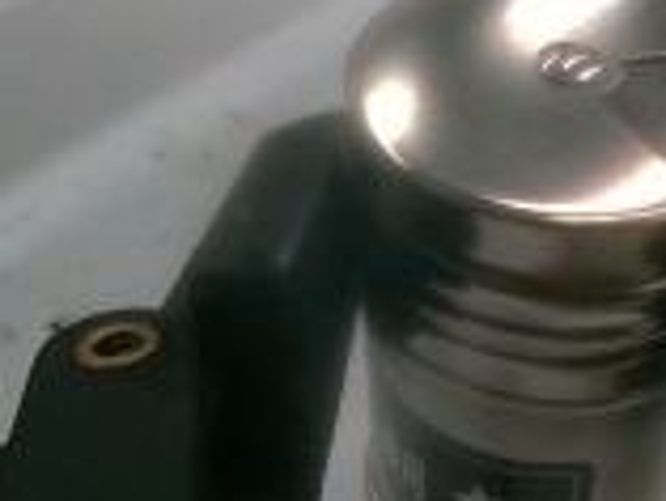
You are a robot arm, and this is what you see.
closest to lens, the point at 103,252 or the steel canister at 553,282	The steel canister at 553,282
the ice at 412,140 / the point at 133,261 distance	Not in the image
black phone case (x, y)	No black phone case in view
